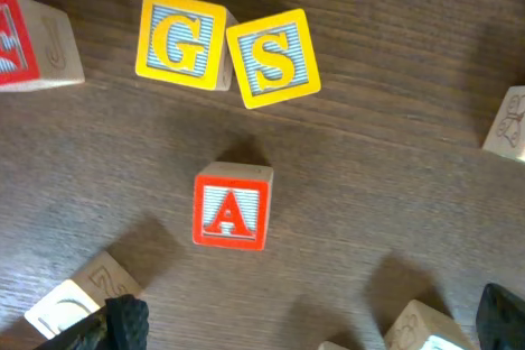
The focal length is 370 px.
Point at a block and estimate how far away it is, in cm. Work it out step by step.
Pixel: (269, 42)
Edges: (264, 18), (285, 100)
Size in the image = sqrt((285 - 264)^2 + (100 - 18)^2) = 85 px
Real size ≈ 3.0 cm
Depth = focal length * real size / size in the image = 370 * 3.0 / 85 = 13.1 cm
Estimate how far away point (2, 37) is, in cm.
13.4
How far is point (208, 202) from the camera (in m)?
0.149
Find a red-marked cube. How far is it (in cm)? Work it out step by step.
Pixel: (234, 184)
Edges: (194, 201), (269, 209)
Size in the image = sqrt((269 - 194)^2 + (209 - 201)^2) = 75 px
Real size ≈ 3.1 cm
Depth = focal length * real size / size in the image = 370 * 3.1 / 75 = 15.3 cm
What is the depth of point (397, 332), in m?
0.189
